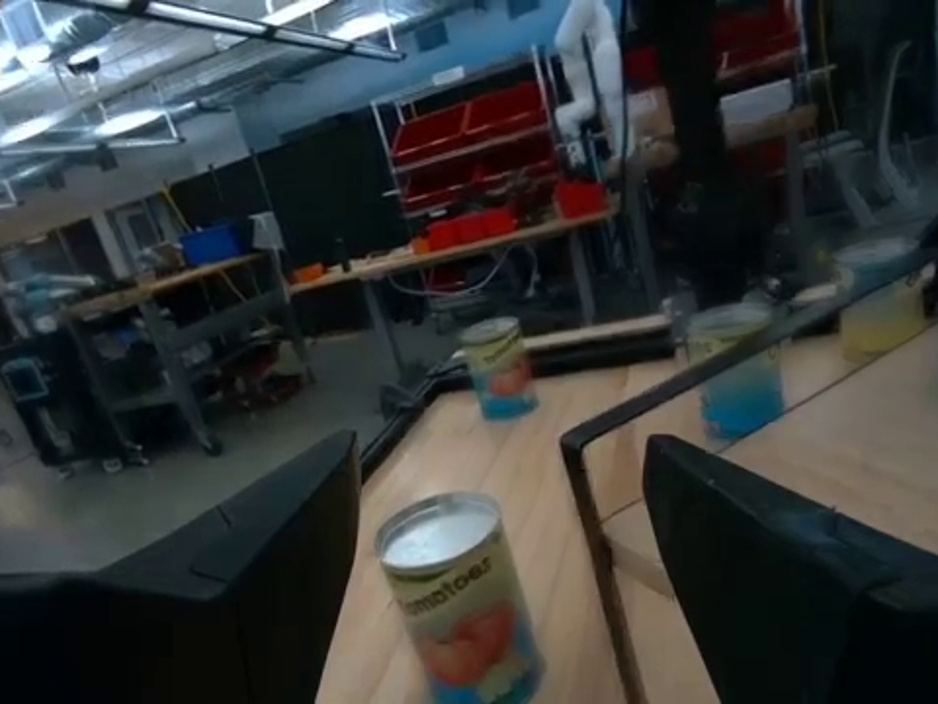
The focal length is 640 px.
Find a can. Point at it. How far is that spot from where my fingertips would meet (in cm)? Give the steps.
Where the fingertips would meet: pixel (518, 469), depth ≈ 11.0 cm
Can: pixel (444, 554), depth ≈ 30.4 cm
Forward = object depth − fingertip depth = 30.4 − 11.0 = 19.4 cm
Right of the fingertips ≈ -1.7 cm
Down from the fingertips ≈ 7.5 cm
Total distance = √(forward² + right² + down²) = √(19.4² + (-1.7)² + 7.5²) = 20.9 cm
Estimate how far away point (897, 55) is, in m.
3.643
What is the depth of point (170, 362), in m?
3.404
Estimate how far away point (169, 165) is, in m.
4.912
